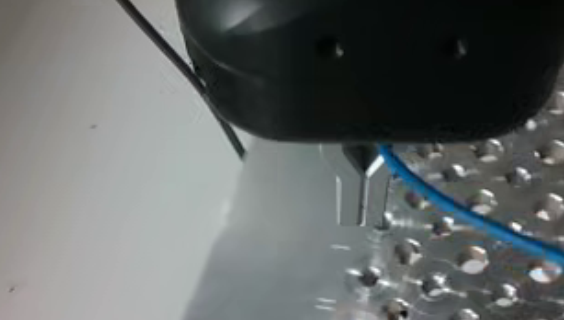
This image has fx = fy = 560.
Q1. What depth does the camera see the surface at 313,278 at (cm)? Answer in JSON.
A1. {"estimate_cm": 18.4}

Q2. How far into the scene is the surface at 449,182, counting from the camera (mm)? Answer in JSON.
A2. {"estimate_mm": 185}

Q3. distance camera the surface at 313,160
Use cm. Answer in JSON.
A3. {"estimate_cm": 21.1}

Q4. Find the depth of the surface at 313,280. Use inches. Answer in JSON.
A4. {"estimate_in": 7.2}

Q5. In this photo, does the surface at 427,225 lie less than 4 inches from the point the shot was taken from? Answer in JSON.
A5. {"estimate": false}

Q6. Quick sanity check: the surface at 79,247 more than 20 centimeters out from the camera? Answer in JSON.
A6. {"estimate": true}

